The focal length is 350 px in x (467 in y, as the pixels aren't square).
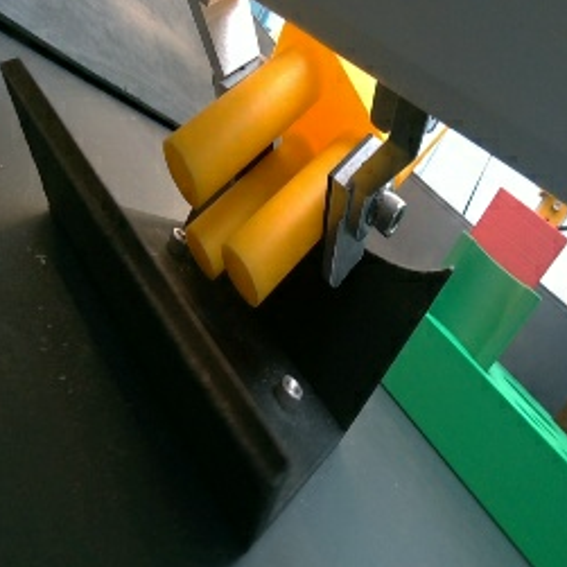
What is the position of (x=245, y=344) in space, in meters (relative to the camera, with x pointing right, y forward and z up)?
(-0.016, 0.149, -0.019)

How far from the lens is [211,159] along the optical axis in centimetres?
10.2

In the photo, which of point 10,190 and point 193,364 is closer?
point 193,364

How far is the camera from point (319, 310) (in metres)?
0.160

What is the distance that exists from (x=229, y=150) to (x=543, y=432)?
23.9 cm

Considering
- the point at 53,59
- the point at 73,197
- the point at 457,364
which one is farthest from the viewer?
the point at 53,59

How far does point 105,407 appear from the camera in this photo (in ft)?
0.304

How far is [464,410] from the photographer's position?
0.231 meters

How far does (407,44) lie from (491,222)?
307 millimetres

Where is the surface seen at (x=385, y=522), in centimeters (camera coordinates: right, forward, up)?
(4.1, 14.2, -7.3)

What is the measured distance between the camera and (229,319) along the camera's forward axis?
15.4 centimetres

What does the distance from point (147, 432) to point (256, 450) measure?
0.162ft

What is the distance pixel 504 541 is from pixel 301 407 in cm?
16.1

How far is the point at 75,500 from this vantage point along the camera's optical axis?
0.073 metres

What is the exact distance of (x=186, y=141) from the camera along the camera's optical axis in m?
0.100

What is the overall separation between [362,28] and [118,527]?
0.301 ft

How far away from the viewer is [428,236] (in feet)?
1.818

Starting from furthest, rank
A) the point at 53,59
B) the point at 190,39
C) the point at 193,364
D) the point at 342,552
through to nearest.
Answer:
the point at 190,39 → the point at 53,59 → the point at 342,552 → the point at 193,364

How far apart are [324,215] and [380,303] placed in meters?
0.052

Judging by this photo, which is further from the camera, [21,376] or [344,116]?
[344,116]

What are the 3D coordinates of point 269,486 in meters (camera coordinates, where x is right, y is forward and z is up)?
(-0.002, 0.060, -0.026)

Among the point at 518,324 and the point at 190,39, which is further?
the point at 190,39

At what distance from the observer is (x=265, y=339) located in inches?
6.44
